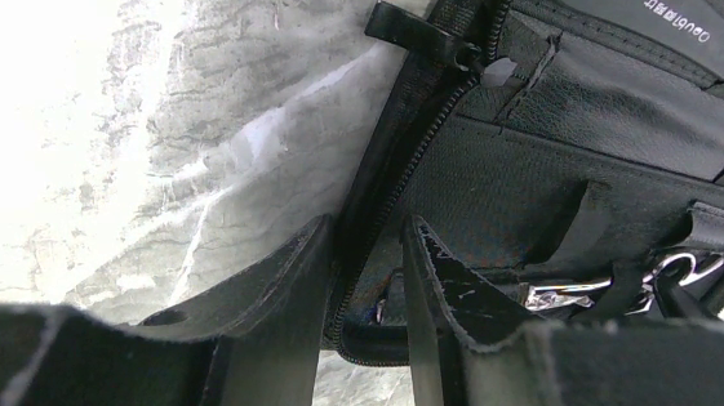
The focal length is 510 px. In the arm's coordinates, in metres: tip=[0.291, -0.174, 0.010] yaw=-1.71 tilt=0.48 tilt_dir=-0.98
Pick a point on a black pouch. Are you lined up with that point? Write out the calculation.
Black pouch: at (590, 116)
Going straight down, the gripper lands at: (364, 224)
Error right in the image ≈ 0.073 m
Error up in the image ≈ 0.023 m
Image right, in the arm's axes = (cos(yaw), sin(yaw)) = (cos(-1.71), sin(-1.71)) = (-0.139, -0.990)
Image up, in the arm's axes = (-sin(yaw), cos(yaw)) = (0.990, -0.139)
Move = error right × image right + error up × image up = 0.073 × (-0.139, -0.990) + 0.023 × (0.990, -0.139) = (0.013, -0.075) m
Goal = tip + move = (0.291, -0.174) + (0.013, -0.075) = (0.304, -0.249) m
Distance to move = √(0.013² + (-0.075)²) = 0.076 m
Lined up (within 0.02 m)? 0.076 ≥ 0.02, so no
